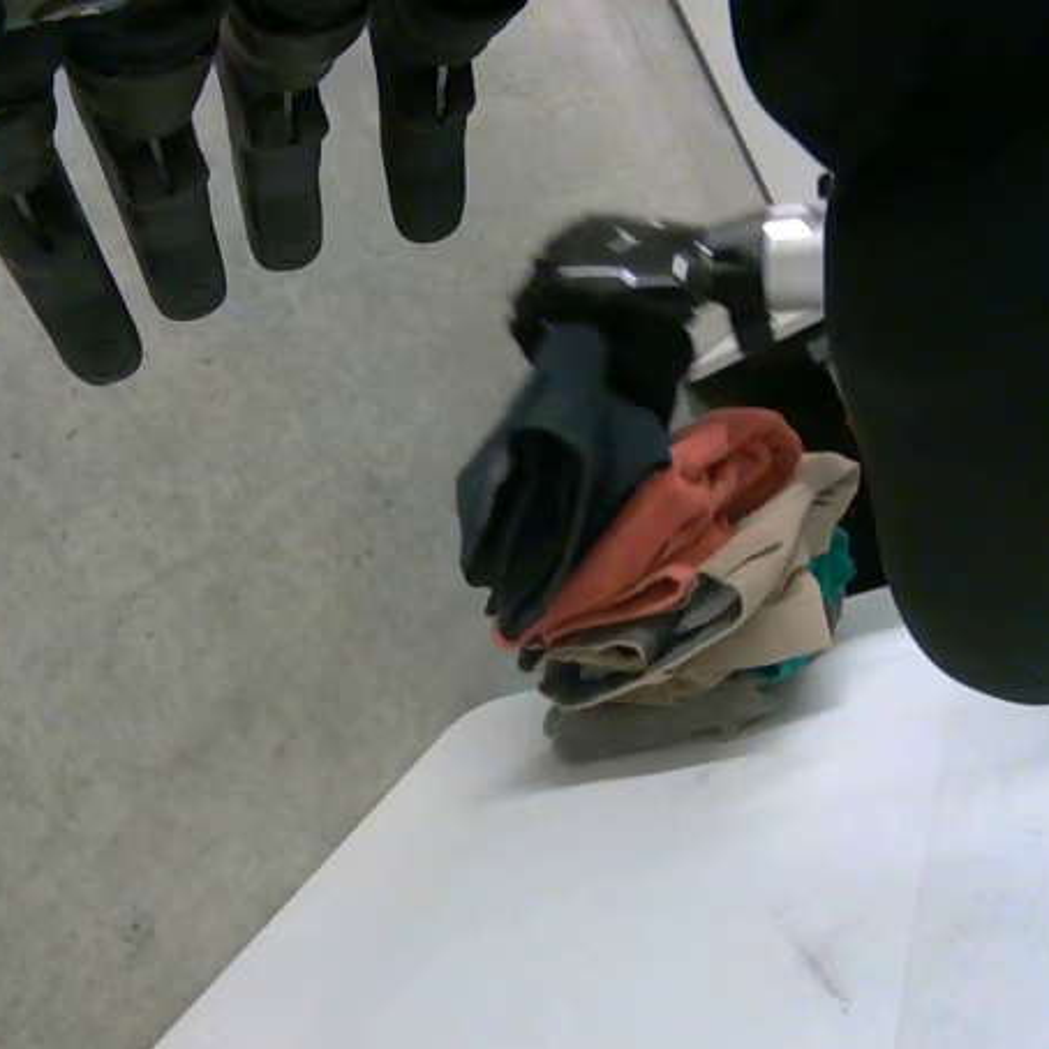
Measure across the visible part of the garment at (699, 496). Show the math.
Physical span ≈ 20.1 cm
Edges: (584, 630), (770, 414)
Span in pixels = √((770 - 584)² + (630 - 414)²) = 285 px
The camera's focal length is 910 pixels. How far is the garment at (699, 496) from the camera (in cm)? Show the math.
Depth = focal length × physical span / span in pixels = 910 × 20.1 / 285 = 64.2 cm
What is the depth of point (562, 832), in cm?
64.0
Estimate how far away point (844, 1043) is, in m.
0.363
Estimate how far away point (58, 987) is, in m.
0.647
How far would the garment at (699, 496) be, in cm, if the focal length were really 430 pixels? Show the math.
Depth = focal length × physical span / span in pixels = 430 × 20.1 / 285 = 30.3 cm
